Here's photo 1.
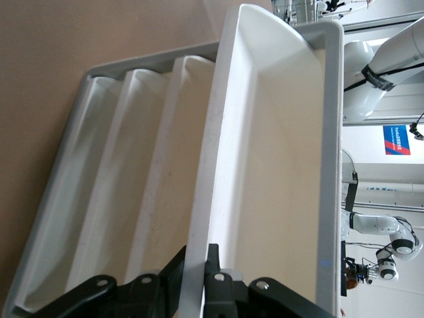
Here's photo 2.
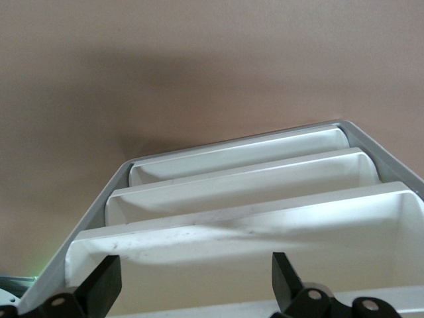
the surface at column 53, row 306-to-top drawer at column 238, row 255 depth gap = 0.098m.
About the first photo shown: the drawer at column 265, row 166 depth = 0.231m.
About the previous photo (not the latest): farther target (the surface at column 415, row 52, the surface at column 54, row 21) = The surface at column 415, row 52.
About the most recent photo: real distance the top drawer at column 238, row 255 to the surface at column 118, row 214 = 0.133m.
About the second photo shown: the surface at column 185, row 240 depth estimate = 0.195m.
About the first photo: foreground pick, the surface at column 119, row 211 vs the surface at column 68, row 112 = The surface at column 119, row 211.
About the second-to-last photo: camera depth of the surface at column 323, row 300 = 0.141m.
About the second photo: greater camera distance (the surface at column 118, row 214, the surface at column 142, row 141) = The surface at column 142, row 141.
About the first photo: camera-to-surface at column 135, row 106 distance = 0.274m.
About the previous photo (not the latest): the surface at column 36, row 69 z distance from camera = 0.267m.
